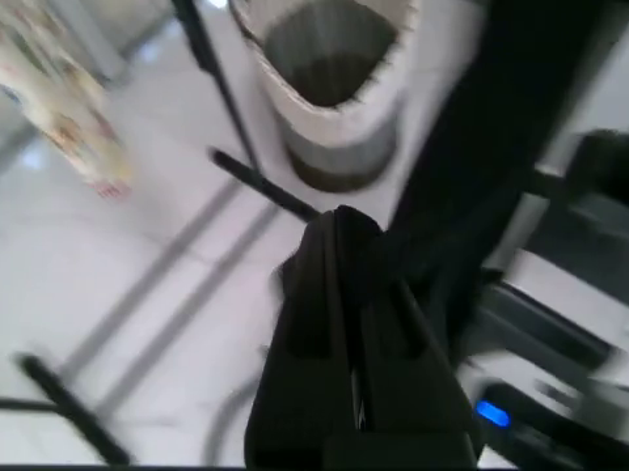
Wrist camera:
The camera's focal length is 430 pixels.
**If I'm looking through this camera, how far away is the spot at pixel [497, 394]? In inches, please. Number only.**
18.0

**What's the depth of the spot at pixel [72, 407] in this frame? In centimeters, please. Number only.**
94.2

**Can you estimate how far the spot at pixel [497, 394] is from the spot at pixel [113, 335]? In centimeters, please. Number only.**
90.6

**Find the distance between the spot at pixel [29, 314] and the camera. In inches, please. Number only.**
42.6

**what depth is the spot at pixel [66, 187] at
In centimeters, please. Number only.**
124.5

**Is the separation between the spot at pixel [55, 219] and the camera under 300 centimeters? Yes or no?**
Yes

